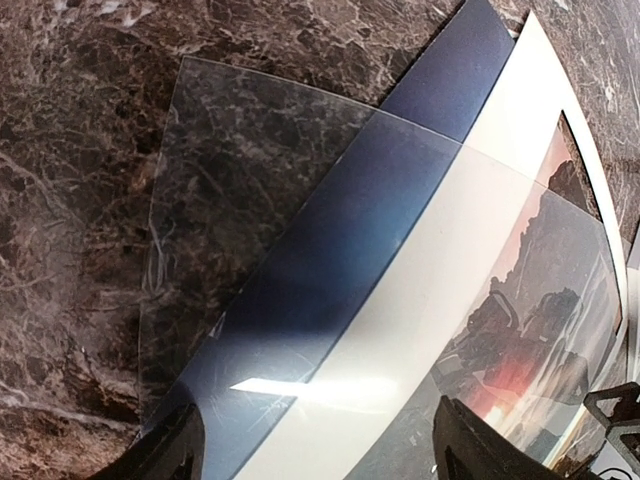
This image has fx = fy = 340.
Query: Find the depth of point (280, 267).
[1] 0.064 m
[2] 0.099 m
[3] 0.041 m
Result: 2
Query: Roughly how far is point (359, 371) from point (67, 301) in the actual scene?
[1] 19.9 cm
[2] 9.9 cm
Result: 2
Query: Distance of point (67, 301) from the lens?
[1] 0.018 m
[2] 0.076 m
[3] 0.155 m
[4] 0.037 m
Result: 2
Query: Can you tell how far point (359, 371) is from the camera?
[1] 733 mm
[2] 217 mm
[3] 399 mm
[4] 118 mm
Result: 4
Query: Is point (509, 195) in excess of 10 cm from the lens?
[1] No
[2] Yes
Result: 2
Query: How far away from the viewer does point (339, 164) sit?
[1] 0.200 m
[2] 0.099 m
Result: 2
